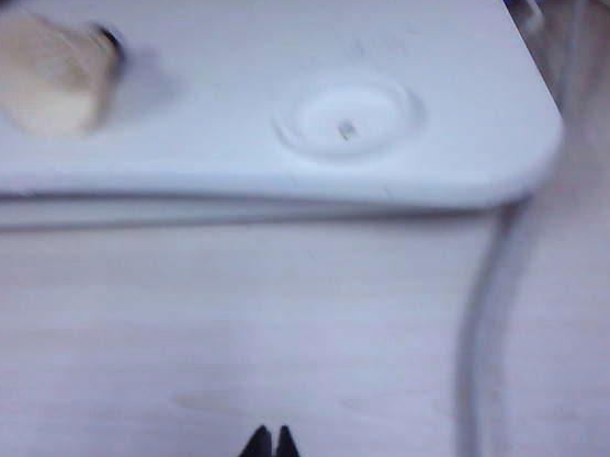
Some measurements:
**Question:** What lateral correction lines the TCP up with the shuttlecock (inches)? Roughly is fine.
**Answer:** Left: 6 inches

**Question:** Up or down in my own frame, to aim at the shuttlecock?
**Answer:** Up

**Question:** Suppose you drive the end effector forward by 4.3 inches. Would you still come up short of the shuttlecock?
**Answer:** Yes

